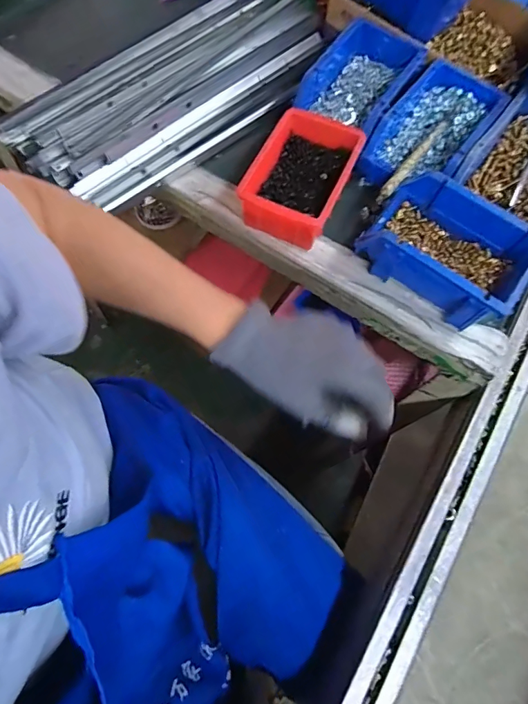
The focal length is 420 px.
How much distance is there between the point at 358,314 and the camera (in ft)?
1.575

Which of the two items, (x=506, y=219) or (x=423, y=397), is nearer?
(x=506, y=219)

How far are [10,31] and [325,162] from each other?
18.30 inches

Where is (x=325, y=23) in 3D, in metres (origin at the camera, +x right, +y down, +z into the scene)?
(0.085, -0.451, 0.578)

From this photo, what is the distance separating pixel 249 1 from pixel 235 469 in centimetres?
63.4

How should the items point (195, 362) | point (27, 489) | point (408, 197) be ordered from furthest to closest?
point (195, 362) → point (408, 197) → point (27, 489)

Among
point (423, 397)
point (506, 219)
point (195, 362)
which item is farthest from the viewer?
point (195, 362)

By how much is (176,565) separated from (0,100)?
1.993ft

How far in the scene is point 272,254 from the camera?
1.564 ft

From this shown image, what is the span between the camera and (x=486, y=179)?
48.7 cm

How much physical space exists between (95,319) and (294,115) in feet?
2.929

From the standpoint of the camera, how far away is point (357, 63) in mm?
538

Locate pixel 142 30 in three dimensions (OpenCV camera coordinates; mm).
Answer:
(-163, -430, 562)

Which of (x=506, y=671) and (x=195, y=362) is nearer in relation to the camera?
(x=506, y=671)

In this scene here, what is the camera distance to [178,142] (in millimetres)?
500

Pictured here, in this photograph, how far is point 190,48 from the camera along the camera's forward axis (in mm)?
544

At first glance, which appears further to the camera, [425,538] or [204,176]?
[204,176]

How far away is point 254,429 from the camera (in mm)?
1079

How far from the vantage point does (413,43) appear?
53.0cm

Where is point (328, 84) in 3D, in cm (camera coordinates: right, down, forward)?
(8.1, -33.5, 52.6)

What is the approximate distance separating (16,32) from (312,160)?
0.441m

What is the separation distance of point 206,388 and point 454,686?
793 millimetres

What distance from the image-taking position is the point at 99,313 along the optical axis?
1.190m
